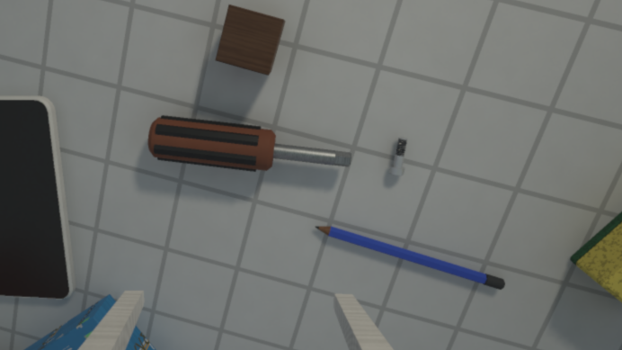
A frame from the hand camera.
How far should you strafe to line up with the pencil at (413, 256)? [mm] A rough figure will do. Positive means right.
Answer:
+116
To center the gripper on the bolt at (399, 157), go left or right?
Answer:
right
Horizontal alignment with the phone at (15, 194) requires moving which way, left or right?
Answer:
left
